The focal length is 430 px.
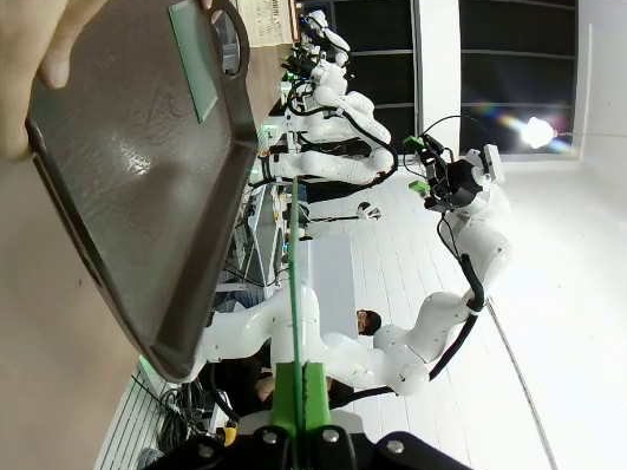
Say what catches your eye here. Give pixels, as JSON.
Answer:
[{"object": "board", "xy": [296, 309]}]

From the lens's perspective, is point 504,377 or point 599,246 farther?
point 599,246

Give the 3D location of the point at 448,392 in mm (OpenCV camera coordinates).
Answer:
(963, 1110, 2779)

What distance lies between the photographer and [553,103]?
512.9cm

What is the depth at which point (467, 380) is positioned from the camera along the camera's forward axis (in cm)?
282.6

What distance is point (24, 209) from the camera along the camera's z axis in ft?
1.247

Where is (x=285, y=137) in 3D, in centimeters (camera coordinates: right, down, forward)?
(-18.4, -64.1, 274.7)

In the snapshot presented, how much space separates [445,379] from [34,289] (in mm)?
2955

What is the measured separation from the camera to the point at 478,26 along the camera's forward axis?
15.737ft

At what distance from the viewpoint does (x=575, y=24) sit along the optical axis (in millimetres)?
4542

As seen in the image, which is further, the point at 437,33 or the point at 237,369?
the point at 437,33

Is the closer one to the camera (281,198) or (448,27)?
(281,198)

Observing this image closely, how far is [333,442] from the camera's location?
10.0 centimetres

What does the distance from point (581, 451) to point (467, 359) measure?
3.746 feet

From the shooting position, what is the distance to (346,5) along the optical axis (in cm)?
498.7

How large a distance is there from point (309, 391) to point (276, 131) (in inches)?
105.67

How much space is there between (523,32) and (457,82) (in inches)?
47.19

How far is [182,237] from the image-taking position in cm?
36.3
